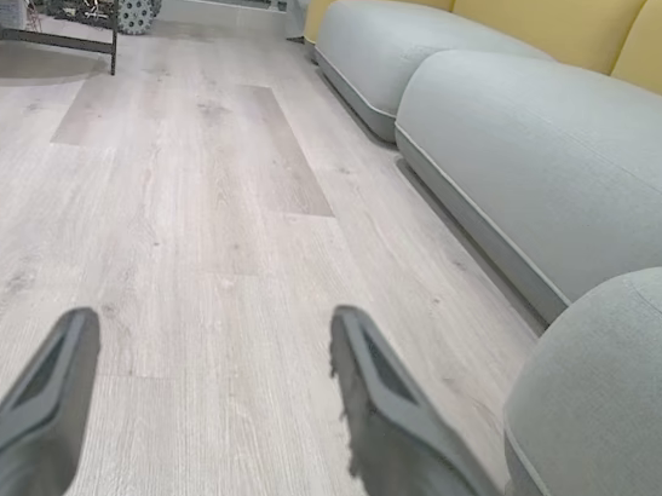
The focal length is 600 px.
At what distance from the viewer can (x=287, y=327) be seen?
3.313ft

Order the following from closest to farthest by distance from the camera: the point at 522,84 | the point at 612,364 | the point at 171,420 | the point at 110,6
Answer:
the point at 612,364 < the point at 171,420 < the point at 522,84 < the point at 110,6

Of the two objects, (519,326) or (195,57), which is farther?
(195,57)

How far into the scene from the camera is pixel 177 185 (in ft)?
4.657

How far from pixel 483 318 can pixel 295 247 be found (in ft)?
1.287

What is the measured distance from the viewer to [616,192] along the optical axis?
1.011 metres

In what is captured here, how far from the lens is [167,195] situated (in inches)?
53.50

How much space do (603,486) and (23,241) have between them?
3.239 ft

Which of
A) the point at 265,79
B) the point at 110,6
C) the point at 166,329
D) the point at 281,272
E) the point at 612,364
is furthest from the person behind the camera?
the point at 110,6

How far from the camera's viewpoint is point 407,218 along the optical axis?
1524 millimetres

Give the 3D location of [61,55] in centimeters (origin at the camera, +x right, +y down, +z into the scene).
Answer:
(-111.2, -80.7, 231.2)

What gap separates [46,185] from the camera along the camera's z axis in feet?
4.183

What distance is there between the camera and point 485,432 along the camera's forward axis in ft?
2.909

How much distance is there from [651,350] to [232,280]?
70.0 centimetres

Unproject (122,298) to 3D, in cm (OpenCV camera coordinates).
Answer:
(-35.4, 8.5, 97.0)

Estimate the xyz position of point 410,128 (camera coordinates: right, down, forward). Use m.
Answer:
(0.217, -0.338, 1.735)

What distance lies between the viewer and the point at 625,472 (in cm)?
56.2

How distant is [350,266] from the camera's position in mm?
1245

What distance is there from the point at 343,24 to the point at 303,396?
76.55 inches

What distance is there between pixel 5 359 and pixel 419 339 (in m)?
0.674

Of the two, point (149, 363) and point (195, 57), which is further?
point (195, 57)

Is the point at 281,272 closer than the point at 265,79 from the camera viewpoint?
Yes

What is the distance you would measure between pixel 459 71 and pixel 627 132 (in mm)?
543
